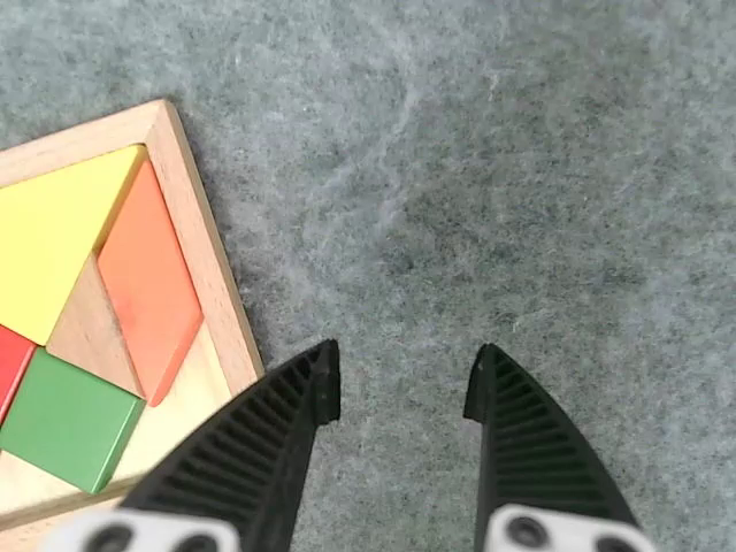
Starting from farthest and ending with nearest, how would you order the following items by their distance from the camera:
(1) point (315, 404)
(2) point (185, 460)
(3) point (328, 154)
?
(3) point (328, 154) → (1) point (315, 404) → (2) point (185, 460)

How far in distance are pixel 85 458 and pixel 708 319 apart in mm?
209

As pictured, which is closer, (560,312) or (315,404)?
(315,404)

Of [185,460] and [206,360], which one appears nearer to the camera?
[185,460]

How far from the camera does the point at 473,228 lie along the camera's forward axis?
0.168 m

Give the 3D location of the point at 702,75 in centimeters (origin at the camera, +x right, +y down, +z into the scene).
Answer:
(10.5, -6.0, 16.2)

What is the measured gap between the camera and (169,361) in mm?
170

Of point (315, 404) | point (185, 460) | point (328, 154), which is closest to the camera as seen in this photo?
point (185, 460)

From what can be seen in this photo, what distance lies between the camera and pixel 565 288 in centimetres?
16.9

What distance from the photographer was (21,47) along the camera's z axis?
0.169 meters

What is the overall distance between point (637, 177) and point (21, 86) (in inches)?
7.88

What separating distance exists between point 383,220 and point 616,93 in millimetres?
82

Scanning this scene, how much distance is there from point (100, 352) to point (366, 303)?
0.088m

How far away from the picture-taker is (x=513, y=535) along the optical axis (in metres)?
0.078

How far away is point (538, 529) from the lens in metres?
0.078

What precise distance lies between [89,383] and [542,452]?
14.3 cm

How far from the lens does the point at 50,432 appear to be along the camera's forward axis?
17.4 cm

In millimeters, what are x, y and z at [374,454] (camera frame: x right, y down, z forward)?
(4, 62, 175)

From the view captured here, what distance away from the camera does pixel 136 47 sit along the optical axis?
0.168 meters

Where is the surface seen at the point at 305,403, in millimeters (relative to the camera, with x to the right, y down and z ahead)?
(-12, 27, 106)

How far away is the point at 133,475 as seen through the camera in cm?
17.8

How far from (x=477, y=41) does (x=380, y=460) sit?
13.8cm

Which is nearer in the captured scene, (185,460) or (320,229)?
(185,460)
